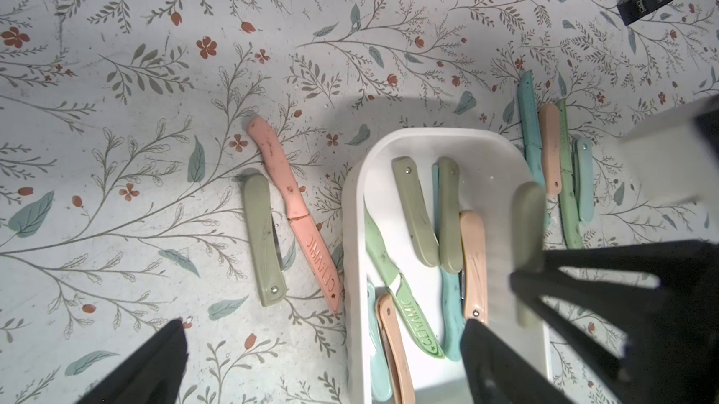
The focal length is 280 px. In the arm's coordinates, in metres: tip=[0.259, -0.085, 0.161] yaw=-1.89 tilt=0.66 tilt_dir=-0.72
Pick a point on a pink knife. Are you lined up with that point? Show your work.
Pink knife: at (295, 222)
Where the gripper would land if lowered vertically: (272, 262)
Gap right in the image: about 0.017 m
Gap up in the image: about 0.030 m
Image right, in the arm's axes = (cos(yaw), sin(yaw)) = (cos(-1.89), sin(-1.89)) = (-0.314, -0.949)
Image up, in the arm's axes = (-sin(yaw), cos(yaw)) = (0.949, -0.314)
Move = gap right * image right + gap up * image up = 0.017 * (-0.314, -0.949) + 0.030 * (0.949, -0.314) = (0.023, -0.026) m
New position = tip + move = (0.259, -0.085) + (0.023, -0.026) = (0.282, -0.111) m
Length of the move = sqrt(0.023^2 + (-0.026)^2) = 0.035 m
Lined up (within 0.02 m)? 0.035 >= 0.02, so no
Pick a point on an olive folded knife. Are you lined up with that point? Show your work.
Olive folded knife: at (261, 240)
Where the gripper would land if lowered vertically: (272, 262)
Gap right in the image: about -0.010 m
Gap up in the image: about 0.017 m
Image right, in the arm's axes = (cos(yaw), sin(yaw)) = (cos(-1.89), sin(-1.89)) = (-0.314, -0.949)
Image up, in the arm's axes = (-sin(yaw), cos(yaw)) = (0.949, -0.314)
Move = gap right * image right + gap up * image up = -0.010 * (-0.314, -0.949) + 0.017 * (0.949, -0.314) = (0.019, 0.004) m
New position = tip + move = (0.259, -0.085) + (0.019, 0.004) = (0.278, -0.081) m
Length of the move = sqrt(0.019^2 + 0.004^2) = 0.019 m
Lined up (within 0.02 m)? 0.019 < 0.02, so yes
